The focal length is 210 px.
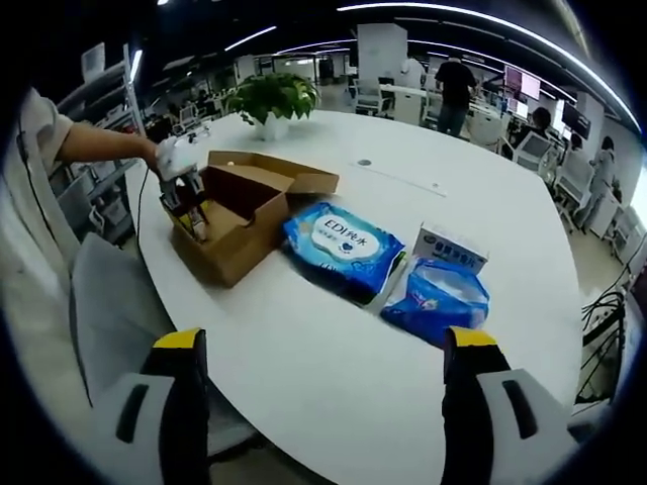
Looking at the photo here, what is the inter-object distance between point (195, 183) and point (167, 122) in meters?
2.942

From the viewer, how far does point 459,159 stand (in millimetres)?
616

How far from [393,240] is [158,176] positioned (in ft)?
1.488

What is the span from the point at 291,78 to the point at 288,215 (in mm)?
645

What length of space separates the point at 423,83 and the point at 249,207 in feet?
18.423

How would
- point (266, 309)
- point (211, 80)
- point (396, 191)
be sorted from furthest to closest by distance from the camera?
point (211, 80) > point (396, 191) > point (266, 309)

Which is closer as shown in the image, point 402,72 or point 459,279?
point 459,279

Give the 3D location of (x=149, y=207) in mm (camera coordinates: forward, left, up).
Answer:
(535, 593, 105)

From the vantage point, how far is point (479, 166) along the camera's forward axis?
586 millimetres

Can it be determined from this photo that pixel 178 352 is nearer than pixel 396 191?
Yes

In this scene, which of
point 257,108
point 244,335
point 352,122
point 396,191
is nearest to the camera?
point 244,335

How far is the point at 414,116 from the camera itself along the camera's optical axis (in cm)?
249.5

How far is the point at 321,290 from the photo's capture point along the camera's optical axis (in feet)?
0.993

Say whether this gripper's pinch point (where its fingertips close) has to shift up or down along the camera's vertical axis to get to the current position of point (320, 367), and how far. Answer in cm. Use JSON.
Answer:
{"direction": "down", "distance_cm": 10.0}

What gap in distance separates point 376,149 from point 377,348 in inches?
24.64

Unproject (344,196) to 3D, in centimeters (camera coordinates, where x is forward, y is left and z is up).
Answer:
(46.7, -4.4, 9.4)

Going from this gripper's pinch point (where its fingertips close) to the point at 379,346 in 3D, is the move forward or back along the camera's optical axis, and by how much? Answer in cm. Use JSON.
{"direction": "forward", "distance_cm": 10.9}

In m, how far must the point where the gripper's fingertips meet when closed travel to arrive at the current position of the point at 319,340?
0.144

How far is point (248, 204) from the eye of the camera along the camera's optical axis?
0.421m

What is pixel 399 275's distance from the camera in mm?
303

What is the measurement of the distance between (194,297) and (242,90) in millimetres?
719

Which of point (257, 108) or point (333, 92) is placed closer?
point (257, 108)

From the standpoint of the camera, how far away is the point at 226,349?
0.240 m

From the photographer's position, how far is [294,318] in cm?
27.3

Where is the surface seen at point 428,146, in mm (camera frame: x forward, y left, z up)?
(690, -397, 355)

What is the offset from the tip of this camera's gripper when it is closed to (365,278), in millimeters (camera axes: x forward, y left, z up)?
(140, -42, 4)

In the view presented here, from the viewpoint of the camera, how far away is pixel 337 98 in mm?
4369
